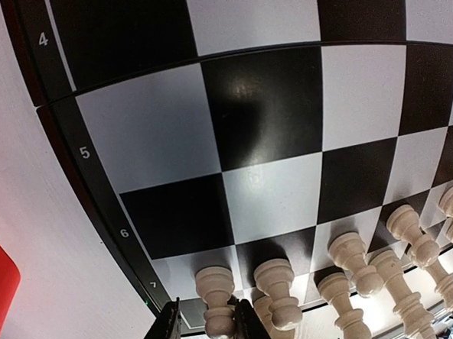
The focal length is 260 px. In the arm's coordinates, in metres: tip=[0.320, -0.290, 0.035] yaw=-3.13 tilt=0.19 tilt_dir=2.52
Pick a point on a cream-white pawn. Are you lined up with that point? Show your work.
Cream-white pawn: at (347, 248)
Where the gripper would land: (207, 313)
Gap right in the image ~ 0.057 m
Gap up in the image ~ 0.022 m
Image right, in the arm's axes = (cos(yaw), sin(yaw)) = (cos(-3.13), sin(-3.13)) = (-1.000, -0.012)
Image up, in the arm's axes = (-sin(yaw), cos(yaw)) = (0.012, -1.000)
Move = gap right * image right + gap up * image up = 0.057 * (-1.000, -0.012) + 0.022 * (0.012, -1.000) = (-0.057, -0.023) m
New position = tip + move = (0.320, -0.290) + (-0.057, -0.023) = (0.263, -0.313) m
Distance to move = sqrt((-0.057)**2 + (-0.023)**2) = 0.061 m
Lined up (within 0.02 m)? 0.061 >= 0.02, so no
